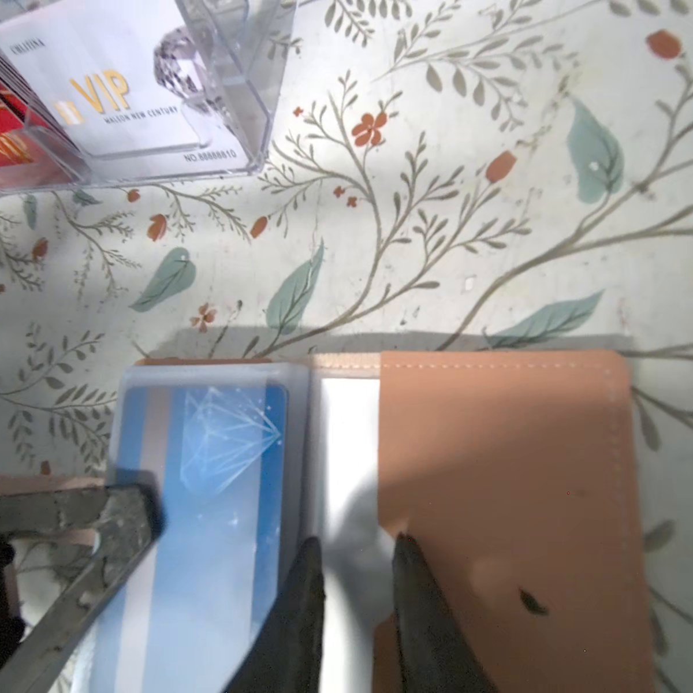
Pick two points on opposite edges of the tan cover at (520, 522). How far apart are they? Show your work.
Actual span ~ 5.7 cm
Edges: (381, 524), (640, 521)
Span in the image = sqrt((640 - 381)**2 + (524 - 521)**2) = 259 px
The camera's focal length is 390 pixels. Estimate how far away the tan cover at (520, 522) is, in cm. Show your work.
Depth = focal length * actual span / span in the image = 390 * 5.7 / 259 = 8.6 cm
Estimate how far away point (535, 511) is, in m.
0.088
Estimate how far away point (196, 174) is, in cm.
16.1
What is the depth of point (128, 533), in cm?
10.2
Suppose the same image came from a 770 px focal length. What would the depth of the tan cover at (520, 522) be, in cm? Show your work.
Depth = focal length * actual span / span in the image = 770 * 5.7 / 259 = 16.9 cm
